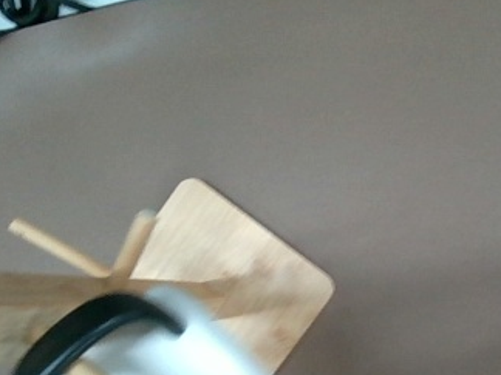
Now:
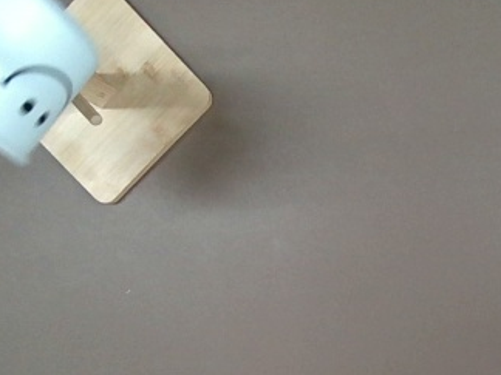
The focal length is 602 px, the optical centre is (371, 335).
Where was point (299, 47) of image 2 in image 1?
[424, 212]
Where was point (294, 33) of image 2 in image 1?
[416, 197]
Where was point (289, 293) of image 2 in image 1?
out of view
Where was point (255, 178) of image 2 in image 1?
[397, 365]
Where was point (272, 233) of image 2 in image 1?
out of view
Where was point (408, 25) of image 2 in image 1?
out of view
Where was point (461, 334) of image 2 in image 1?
out of view
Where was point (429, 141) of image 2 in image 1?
out of view
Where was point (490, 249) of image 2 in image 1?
out of view
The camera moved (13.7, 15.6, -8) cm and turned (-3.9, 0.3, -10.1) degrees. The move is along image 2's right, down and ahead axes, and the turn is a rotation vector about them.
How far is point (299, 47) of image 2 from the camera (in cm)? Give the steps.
In image 1: (424, 212)
Lens distortion: small
Corrected for the turn = (424, 212) rotated by (3.9, -0.3, 10.1) degrees = (446, 180)
Shift in x = 446 − 299 = 147 px
Pixels from centre = 446 − 371 = 75 px
Depth = (focal length × move right − pixels from centre × move ahead) / shift = (602 × 13.7 − 75 × (-8)) / 147 = (8247.4 − (-600)) / 147 = 8847.4 / 147 = 60.2 cm
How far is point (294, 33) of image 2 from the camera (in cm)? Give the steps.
In image 1: (416, 197)
Lens distortion: small
Corrected for the turn = (416, 197) rotated by (3.9, -0.3, 10.1) degrees = (441, 163)
Shift in x = 441 − 294 = 147 px
Pixels from centre = 441 − 371 = 70 px
Depth = (focal length × move right − pixels from centre × move ahead) / shift = (602 × 13.7 − 70 × (-8)) / 147 = (8247.4 − (-560)) / 147 = 8807.4 / 147 = 59.9 cm
